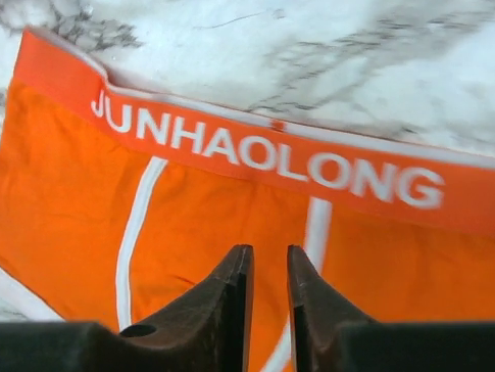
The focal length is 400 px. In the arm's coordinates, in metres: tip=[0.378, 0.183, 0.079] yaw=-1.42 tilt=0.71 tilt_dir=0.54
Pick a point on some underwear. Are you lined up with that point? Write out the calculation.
Underwear: pixel (122, 190)
Where the gripper would land if lowered straight down: (310, 217)
Error right in the picture ≈ -0.115 m
Error up in the picture ≈ 0.008 m
Picture right, in the arm's axes = (cos(yaw), sin(yaw)) = (cos(-1.42), sin(-1.42)) = (0.150, -0.989)
Picture up, in the arm's axes = (-sin(yaw), cos(yaw)) = (0.989, 0.150)
Move = error right × picture right + error up × picture up = -0.115 × (0.150, -0.989) + 0.008 × (0.989, 0.150) = (-0.009, 0.115) m
Target = tip + move = (0.378, 0.183) + (-0.009, 0.115) = (0.369, 0.298) m
Distance to move = √((-0.009)² + 0.115²) = 0.115 m
Lined up (within 0.02 m)? 0.115 ≥ 0.02, so no
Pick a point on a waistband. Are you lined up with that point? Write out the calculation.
Waistband: pixel (472, 194)
Where the gripper would land if lowered straight down: (310, 217)
Error right in the picture ≈ 0.073 m
Error up in the picture ≈ 0.015 m
Picture right, in the arm's axes = (cos(yaw), sin(yaw)) = (cos(-1.42), sin(-1.42)) = (0.150, -0.989)
Picture up, in the arm's axes = (-sin(yaw), cos(yaw)) = (0.989, 0.150)
Move = error right × picture right + error up × picture up = 0.073 × (0.150, -0.989) + 0.015 × (0.989, 0.150) = (0.026, -0.070) m
Target = tip + move = (0.378, 0.183) + (0.026, -0.070) = (0.404, 0.113) m
Distance to move = √(0.026² + (-0.070)²) = 0.075 m
Lined up (within 0.02 m)? 0.075 ≥ 0.02, so no
